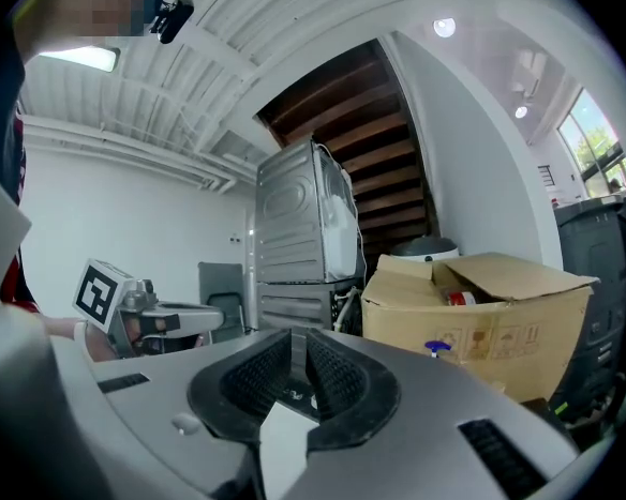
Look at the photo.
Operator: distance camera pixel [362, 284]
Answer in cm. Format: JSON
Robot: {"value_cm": 97.3}
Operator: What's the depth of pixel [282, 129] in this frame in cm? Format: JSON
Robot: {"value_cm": 142.4}
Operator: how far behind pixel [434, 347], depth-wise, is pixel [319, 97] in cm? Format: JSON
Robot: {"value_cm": 87.0}
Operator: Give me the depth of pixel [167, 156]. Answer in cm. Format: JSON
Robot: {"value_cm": 125.9}
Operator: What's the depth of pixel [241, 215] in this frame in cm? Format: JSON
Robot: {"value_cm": 251.3}
